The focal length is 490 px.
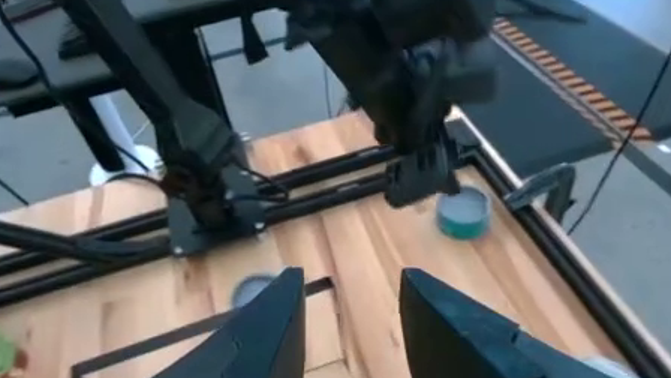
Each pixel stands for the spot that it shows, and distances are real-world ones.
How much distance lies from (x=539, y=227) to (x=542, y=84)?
182.3 cm

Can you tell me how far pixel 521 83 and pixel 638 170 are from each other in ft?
2.146

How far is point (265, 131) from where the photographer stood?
2089 millimetres

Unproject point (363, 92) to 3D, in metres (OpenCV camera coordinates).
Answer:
(0.021, -0.077, 0.394)

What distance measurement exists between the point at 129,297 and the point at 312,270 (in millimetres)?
232

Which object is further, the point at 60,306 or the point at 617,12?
the point at 617,12

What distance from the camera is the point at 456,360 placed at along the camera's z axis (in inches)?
3.02

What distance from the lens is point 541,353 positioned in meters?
0.068

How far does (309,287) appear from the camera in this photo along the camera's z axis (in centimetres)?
57.9

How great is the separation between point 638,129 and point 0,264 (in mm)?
2119

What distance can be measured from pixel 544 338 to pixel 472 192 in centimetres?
19.7

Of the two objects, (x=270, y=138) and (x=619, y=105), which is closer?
(x=270, y=138)

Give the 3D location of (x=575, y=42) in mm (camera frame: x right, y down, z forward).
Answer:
(1168, -710, 2444)

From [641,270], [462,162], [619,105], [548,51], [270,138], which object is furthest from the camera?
[548,51]

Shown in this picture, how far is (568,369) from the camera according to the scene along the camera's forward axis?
6.4 cm

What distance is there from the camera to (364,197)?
2.222 feet

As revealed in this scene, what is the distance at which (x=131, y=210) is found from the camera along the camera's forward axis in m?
0.695

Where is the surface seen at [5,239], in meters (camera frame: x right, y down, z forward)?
(-0.375, 0.057, 0.529)

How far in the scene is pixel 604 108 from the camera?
2052 millimetres

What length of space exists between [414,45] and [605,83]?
2163 mm

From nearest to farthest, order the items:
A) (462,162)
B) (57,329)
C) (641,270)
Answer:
(57,329), (462,162), (641,270)

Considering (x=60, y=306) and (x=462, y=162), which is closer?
(x=60, y=306)

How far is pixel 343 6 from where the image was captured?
1.131 ft
